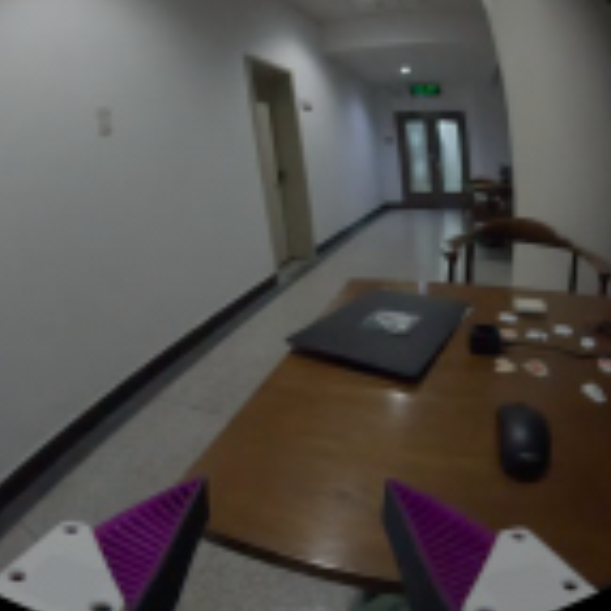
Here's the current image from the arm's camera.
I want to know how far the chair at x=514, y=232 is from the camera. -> About 51.8 inches.
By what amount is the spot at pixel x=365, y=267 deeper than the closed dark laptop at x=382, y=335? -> About 123.0 inches.
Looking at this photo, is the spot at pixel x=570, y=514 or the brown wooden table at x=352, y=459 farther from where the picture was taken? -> The brown wooden table at x=352, y=459.
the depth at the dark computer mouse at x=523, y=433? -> About 12.4 inches.
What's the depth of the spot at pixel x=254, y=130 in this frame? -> About 111.1 inches.
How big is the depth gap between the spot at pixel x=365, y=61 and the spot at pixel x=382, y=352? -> About 157.9 inches.
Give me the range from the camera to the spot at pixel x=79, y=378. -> About 62.5 inches.
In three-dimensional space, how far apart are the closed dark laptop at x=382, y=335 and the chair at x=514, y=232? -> About 42.1 inches.
